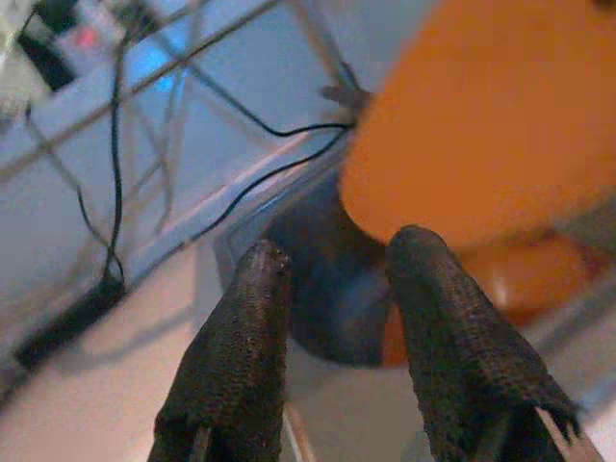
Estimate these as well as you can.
Operator: Let me know the depth of the spot at pixel x=217, y=215. (in mm) Just the number.
Robot: 537
Operator: How far off is the spot at pixel x=46, y=131 from whoever took this picture in mm? Just the number.
Robot: 441
Operator: Of the spot at pixel x=286, y=218 and the spot at pixel x=254, y=393, is the latter farther from the camera?
Robot: Nope
